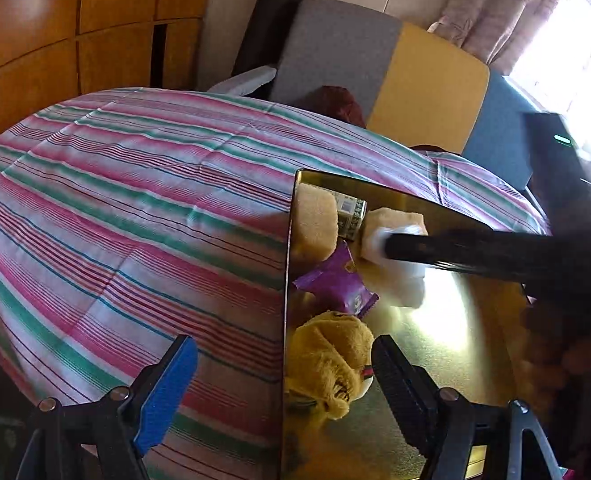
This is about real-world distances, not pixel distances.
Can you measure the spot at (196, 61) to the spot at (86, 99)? 0.885 m
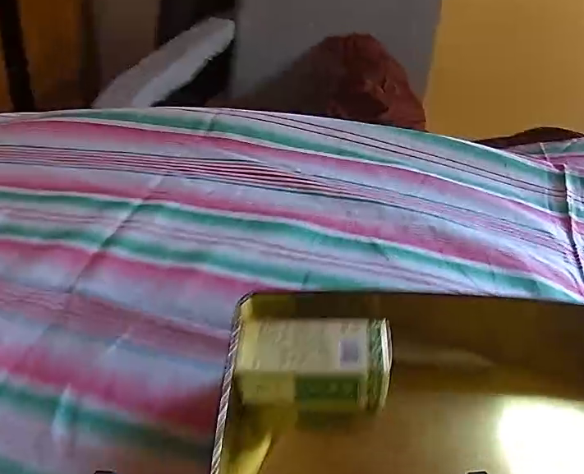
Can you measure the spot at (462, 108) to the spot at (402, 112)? 0.172 m
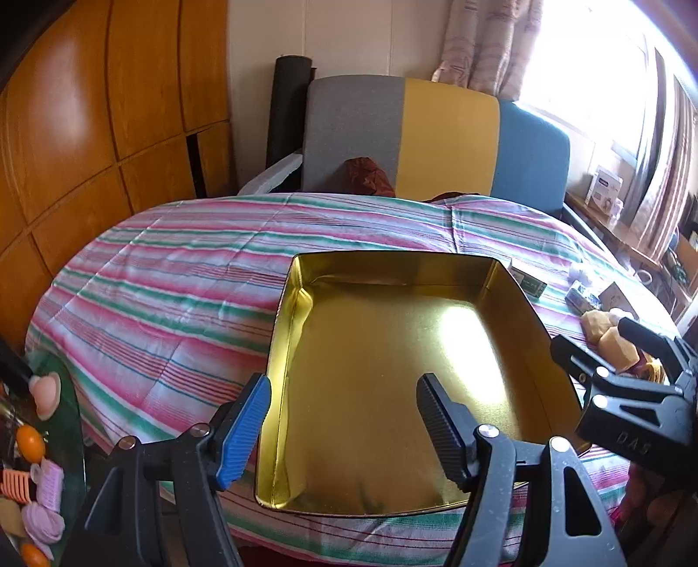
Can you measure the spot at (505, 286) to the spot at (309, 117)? 0.983 m
